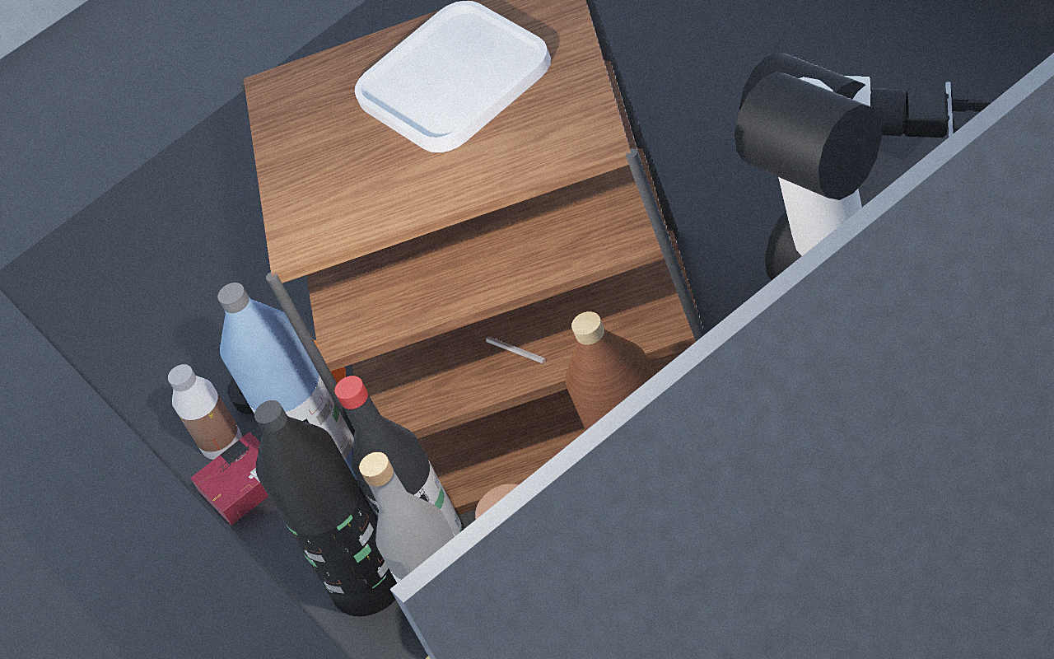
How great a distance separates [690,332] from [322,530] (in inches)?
17.48

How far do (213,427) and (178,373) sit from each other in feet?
0.269

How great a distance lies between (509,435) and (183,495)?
1318 millimetres

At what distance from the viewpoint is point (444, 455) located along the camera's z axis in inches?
114.17

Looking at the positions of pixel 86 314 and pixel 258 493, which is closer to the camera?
pixel 258 493

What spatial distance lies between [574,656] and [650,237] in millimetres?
549

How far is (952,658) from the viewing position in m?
2.630

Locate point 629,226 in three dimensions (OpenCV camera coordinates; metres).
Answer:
(0.107, -0.107, 2.646)

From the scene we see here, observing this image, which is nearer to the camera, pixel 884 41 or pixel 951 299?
pixel 951 299

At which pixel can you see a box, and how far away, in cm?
(232, 479), 295.1 cm

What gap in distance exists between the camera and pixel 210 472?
296.8 centimetres

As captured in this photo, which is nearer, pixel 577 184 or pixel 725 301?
pixel 577 184

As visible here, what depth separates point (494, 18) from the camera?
8.792 ft

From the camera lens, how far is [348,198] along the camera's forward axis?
8.488 feet

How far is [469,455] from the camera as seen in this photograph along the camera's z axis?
2888 millimetres

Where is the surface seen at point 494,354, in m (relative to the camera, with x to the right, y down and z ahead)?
(-0.036, 0.027, 2.781)

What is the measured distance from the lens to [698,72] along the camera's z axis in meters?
3.210

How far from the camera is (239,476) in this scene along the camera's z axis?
2951 millimetres
